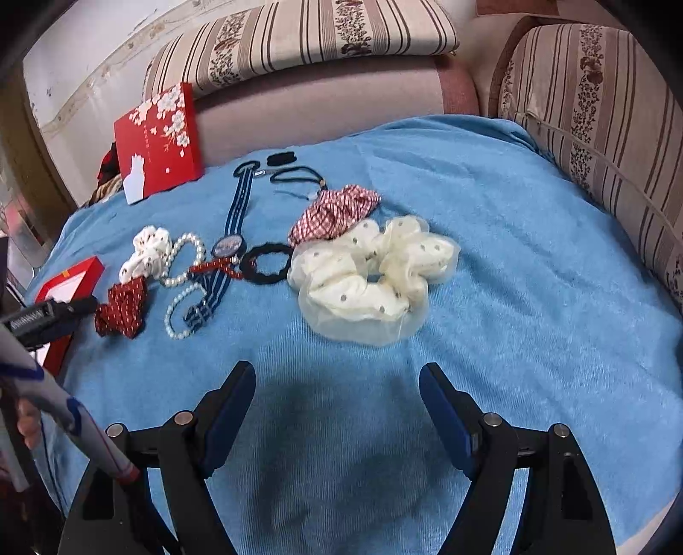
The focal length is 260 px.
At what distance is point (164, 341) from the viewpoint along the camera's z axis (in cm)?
20.7

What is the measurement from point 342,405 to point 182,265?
241 mm

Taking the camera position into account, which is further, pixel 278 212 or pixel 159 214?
pixel 159 214

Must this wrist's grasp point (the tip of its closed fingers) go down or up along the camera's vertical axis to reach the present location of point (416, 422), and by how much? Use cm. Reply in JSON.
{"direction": "down", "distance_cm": 3.7}

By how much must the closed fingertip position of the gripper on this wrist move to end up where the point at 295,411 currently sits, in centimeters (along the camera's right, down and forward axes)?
(-2.7, 3.7, 2.3)

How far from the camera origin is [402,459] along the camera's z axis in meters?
0.121

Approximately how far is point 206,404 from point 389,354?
0.392 ft

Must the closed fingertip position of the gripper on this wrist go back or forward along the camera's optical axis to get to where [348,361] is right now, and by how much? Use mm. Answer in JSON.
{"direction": "forward", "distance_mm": 40}

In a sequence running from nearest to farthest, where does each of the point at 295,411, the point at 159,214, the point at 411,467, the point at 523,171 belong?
the point at 411,467, the point at 295,411, the point at 523,171, the point at 159,214

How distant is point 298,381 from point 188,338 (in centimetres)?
11.6

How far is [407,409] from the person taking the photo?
0.462 feet

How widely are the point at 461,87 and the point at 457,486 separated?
670 mm

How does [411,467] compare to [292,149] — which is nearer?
[411,467]

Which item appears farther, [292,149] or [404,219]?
[292,149]

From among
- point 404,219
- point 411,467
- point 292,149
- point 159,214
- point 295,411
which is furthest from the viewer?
point 292,149

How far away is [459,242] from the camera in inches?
8.28

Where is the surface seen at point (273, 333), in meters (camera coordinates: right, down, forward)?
(-0.049, 0.030, 0.195)

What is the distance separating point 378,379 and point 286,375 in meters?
0.062

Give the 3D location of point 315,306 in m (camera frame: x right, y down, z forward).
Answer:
(-0.014, 0.008, 0.172)

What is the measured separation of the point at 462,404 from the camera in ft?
0.262

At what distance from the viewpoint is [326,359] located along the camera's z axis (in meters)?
0.173

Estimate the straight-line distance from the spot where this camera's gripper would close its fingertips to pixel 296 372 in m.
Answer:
0.052

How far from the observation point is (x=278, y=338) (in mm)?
191

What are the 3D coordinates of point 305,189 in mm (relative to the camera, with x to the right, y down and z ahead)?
(-42, -139, 326)

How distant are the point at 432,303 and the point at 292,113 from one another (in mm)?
512

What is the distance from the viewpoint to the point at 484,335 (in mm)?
159

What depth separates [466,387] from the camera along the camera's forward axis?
13.9 cm
